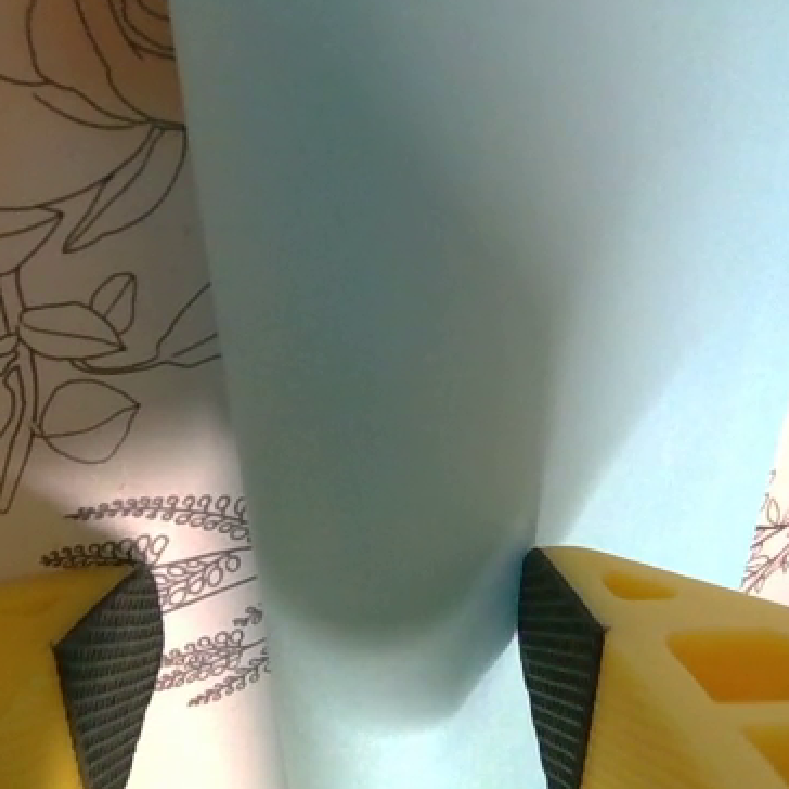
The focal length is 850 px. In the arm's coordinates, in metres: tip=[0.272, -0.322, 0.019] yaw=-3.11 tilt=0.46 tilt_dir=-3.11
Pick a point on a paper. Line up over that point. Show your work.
Paper: pixel (545, 189)
Spot straight below the gripper: (312, 560)
Offset right in the image: about 0.026 m
Offset up in the image: about 0.041 m
Image right, in the arm's axes = (cos(yaw), sin(yaw)) = (cos(-3.11), sin(-3.11)) = (-1.000, -0.032)
Image up, in the arm's axes = (-sin(yaw), cos(yaw)) = (0.032, -1.000)
Move = offset right * image right + offset up * image up = 0.026 * (-1.000, -0.032) + 0.041 * (0.032, -1.000) = (-0.025, -0.042) m
Target = tip + move = (0.272, -0.322) + (-0.025, -0.042) = (0.247, -0.364) m
Length of the move = sqrt((-0.025)^2 + (-0.042)^2) = 0.049 m
Lined up already (within 0.02 m)? 0.049 >= 0.02, so no
